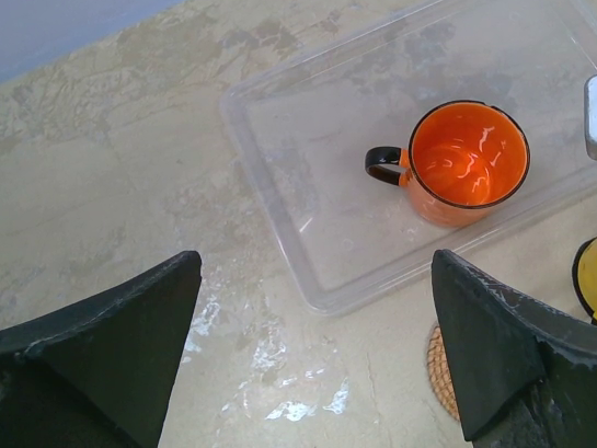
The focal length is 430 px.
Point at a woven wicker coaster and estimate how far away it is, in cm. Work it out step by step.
Pixel: (438, 371)
Edges: (430, 337), (448, 411)
Size in pixels = sqrt((448 - 430)^2 + (411 - 337)^2) = 76 px
True size ≈ 5.9 cm
Depth = focal length * true size / size in pixels = 430 * 5.9 / 76 = 33.4 cm
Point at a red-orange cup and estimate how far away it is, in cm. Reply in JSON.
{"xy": [466, 162], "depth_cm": 39.7}
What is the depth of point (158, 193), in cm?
41.8
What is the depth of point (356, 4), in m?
0.471
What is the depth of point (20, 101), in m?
0.460
